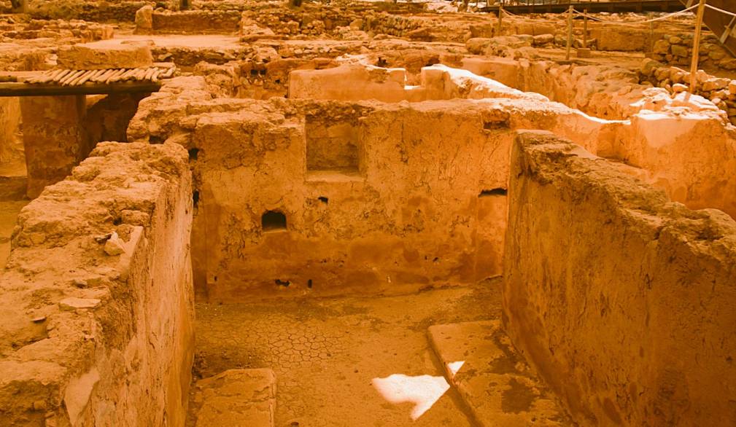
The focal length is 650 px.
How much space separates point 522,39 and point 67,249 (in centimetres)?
1204

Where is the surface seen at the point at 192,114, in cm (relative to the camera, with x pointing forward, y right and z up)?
(507, -136, 77)

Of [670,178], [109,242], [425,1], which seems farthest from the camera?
[425,1]

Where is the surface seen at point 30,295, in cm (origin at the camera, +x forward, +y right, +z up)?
(203, -106, -26)

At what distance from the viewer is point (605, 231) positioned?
10.2 ft

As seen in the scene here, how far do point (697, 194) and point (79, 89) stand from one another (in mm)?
6545

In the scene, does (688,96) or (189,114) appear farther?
(688,96)

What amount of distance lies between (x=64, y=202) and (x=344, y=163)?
3168mm

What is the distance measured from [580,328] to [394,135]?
91.7 inches

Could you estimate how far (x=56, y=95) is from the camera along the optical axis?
7.74 m

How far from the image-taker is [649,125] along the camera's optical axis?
242 inches

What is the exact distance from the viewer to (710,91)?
7.81m

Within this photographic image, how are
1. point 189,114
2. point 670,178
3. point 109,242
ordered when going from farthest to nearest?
point 670,178
point 189,114
point 109,242

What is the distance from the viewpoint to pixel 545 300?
3.82 meters

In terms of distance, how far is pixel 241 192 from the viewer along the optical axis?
16.4ft

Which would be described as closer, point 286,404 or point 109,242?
point 109,242

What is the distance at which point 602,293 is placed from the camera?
3.16 meters

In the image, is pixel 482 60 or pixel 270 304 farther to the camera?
pixel 482 60

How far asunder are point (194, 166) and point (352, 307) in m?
1.67

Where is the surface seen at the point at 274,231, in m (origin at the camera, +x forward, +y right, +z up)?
(5.20, -0.75, -0.14)

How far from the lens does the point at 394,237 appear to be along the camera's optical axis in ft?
17.6

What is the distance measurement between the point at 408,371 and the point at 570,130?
2514 mm

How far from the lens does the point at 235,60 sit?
1014 cm
